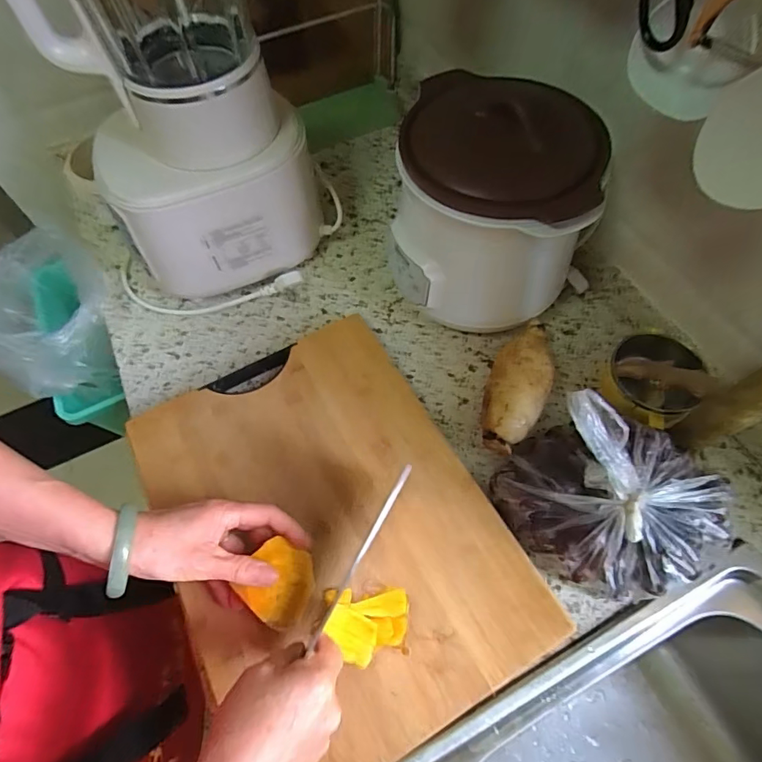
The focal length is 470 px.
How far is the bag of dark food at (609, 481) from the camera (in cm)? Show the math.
Opposite edges: (525, 440), (700, 575)
Physical size ≈ 19.6 cm
Size in the image = √((700 - 525)² + (575 - 440)²) = 221 px
Distance = focal length × physical size / size in the image = 470 × 19.6 / 221 = 41.7 cm
